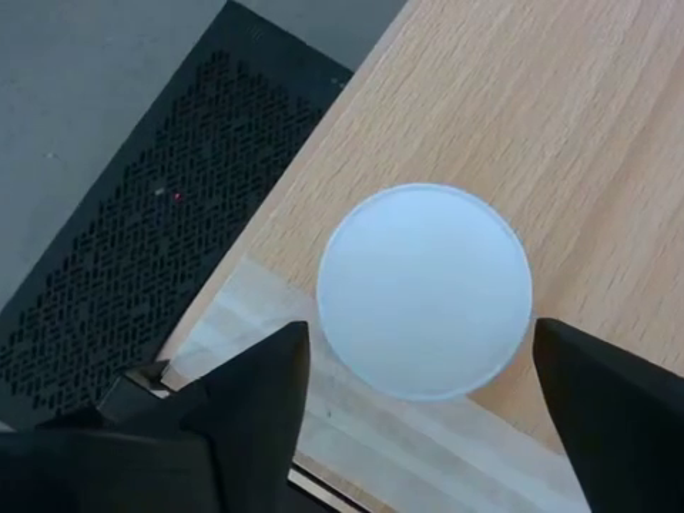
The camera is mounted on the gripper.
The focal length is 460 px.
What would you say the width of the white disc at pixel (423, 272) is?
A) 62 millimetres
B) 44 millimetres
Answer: B)
